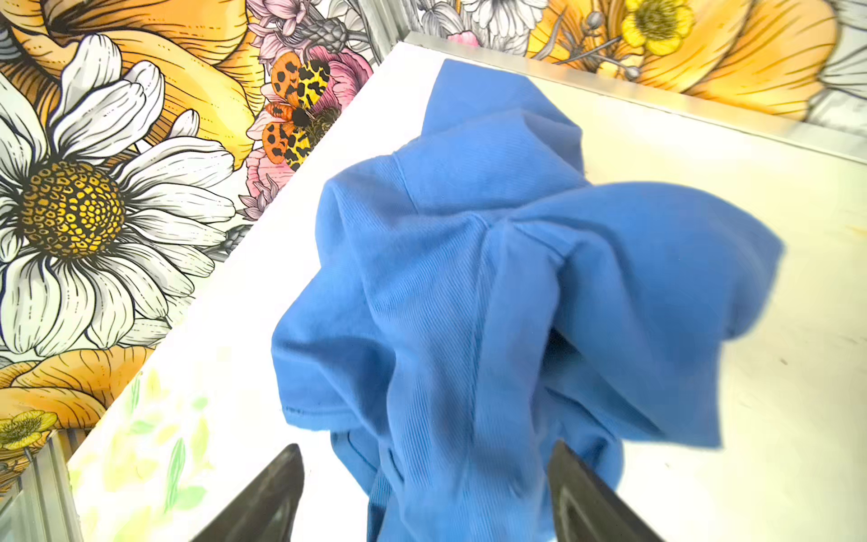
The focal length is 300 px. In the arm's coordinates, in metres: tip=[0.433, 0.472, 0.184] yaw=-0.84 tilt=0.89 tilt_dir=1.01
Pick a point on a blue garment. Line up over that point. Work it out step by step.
Blue garment: at (453, 247)
Where the gripper would land: (493, 425)
Gap right in the image ≈ 0.005 m (as if seen from straight overhead; perspective puts the point's pixel left of the landing spot)
Gap up in the image ≈ 0.082 m
Image right, in the arm's axes = (cos(yaw), sin(yaw)) = (cos(-0.84), sin(-0.84)) = (0.667, -0.745)
Image up, in the arm's axes = (-sin(yaw), cos(yaw)) = (0.745, 0.667)
Move = gap right × image right + gap up × image up = 0.005 × (0.667, -0.745) + 0.082 × (0.745, 0.667) = (0.064, 0.051) m
New position = tip + move = (0.433, 0.472) + (0.064, 0.051) = (0.497, 0.523) m
Length of the move = √(0.064² + 0.051²) = 0.082 m
Lined up to begin with (within 0.02 m)? 0.082 ≥ 0.02, so no
